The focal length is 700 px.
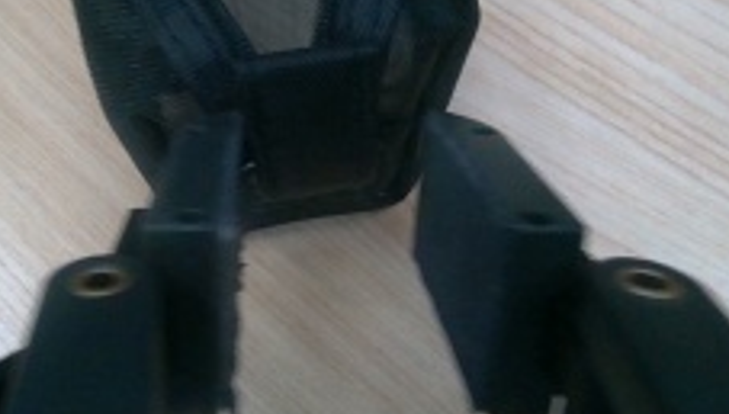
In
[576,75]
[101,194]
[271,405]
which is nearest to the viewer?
[271,405]

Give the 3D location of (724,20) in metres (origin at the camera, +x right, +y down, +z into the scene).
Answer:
(0.095, -0.051, 0.198)

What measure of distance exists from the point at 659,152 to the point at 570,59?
3.3 cm

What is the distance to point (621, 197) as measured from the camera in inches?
6.82

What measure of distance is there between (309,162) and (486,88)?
0.10m

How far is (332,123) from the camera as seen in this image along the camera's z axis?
0.10 m

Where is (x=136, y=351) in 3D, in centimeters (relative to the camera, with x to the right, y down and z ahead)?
(-2.0, 1.2, 5.9)

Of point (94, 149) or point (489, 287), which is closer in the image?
point (489, 287)

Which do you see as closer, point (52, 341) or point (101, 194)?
point (52, 341)

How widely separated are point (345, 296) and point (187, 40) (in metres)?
0.08

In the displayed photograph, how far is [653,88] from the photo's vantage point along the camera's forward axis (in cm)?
18.8

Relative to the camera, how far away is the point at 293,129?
0.10 metres

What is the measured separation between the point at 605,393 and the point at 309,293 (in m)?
0.10

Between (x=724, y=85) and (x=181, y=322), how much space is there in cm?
16.4

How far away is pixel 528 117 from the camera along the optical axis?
0.598 feet

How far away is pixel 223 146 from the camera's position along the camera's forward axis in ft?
0.28

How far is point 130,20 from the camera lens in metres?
0.10

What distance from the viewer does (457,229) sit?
8.9 cm

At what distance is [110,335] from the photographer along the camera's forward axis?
61mm

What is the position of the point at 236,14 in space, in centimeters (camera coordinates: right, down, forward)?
(-3.7, -5.5, 19.4)

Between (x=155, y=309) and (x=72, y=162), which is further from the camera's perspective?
(x=72, y=162)

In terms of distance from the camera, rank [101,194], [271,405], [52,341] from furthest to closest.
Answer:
[101,194] > [271,405] > [52,341]
